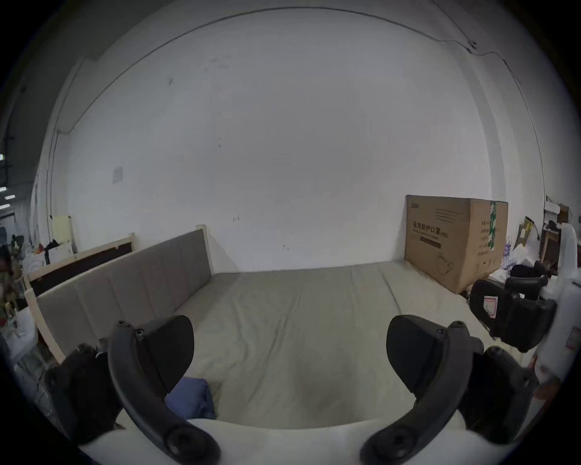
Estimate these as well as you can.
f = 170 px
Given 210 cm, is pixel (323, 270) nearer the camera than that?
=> yes
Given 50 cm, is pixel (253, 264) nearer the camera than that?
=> no
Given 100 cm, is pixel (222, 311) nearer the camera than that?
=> yes
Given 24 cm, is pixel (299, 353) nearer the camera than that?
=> no
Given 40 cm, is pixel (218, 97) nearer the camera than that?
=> no
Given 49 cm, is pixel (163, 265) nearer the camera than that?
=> no
